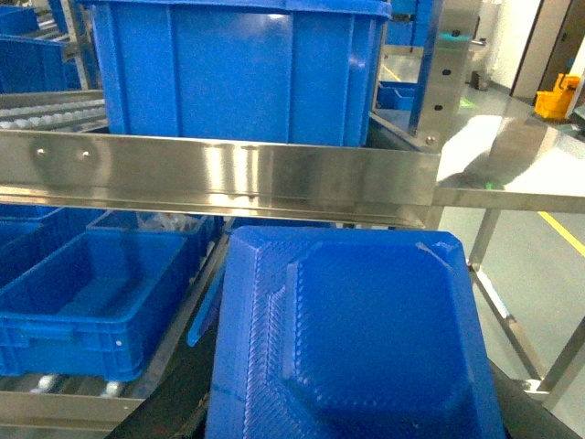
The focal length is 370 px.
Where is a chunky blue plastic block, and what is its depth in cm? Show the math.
Location: (350, 333)
Edges: (218, 332), (481, 332)
Size in pixels = 481 - 218 = 263 px
Physical size ≈ 4.6 cm
Distance = focal length × physical size / size in pixels = 370 × 4.6 / 263 = 6.5 cm
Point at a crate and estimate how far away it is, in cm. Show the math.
Location: (302, 91)
Edges: (101, 73), (375, 73)
Size in pixels = 375 - 101 = 274 px
Physical size ≈ 31.8 cm
Distance = focal length × physical size / size in pixels = 370 × 31.8 / 274 = 42.9 cm
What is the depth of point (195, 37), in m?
0.405
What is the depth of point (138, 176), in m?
0.459
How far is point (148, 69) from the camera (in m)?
0.421
